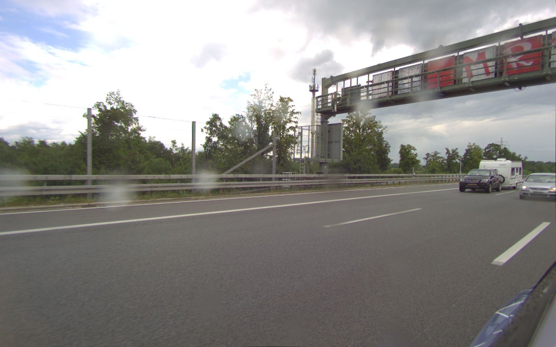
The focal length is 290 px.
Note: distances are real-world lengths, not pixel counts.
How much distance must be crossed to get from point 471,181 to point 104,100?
117 ft

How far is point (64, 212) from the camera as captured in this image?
30.7 ft

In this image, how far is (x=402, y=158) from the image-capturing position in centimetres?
6612

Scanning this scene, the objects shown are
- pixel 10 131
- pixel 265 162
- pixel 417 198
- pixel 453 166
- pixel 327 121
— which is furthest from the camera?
pixel 453 166

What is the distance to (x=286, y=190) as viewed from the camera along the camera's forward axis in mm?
18543

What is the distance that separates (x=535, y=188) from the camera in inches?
613

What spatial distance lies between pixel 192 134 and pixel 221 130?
17.6 metres

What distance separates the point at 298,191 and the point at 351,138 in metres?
33.6

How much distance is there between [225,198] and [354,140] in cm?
3876

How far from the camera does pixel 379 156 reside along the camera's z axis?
186ft

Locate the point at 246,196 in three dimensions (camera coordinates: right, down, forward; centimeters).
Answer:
(-153, 135, 1551)

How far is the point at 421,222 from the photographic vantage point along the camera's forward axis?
27.1ft

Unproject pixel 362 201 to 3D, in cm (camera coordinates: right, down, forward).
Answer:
(410, 142, 1334)

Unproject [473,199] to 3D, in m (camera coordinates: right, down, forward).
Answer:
(10.20, 1.44, 14.68)

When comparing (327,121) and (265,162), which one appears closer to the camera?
(327,121)

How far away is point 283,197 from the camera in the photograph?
1474 cm

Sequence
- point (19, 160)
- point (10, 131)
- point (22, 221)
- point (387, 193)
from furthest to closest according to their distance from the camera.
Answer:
point (19, 160) → point (387, 193) → point (10, 131) → point (22, 221)

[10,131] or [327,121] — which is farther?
[327,121]

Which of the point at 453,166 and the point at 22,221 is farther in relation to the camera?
the point at 453,166

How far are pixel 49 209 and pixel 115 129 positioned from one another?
80.9 feet

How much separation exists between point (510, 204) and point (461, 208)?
3.50m

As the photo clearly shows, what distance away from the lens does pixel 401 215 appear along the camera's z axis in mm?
9511

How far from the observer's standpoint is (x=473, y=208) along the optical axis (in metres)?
11.2
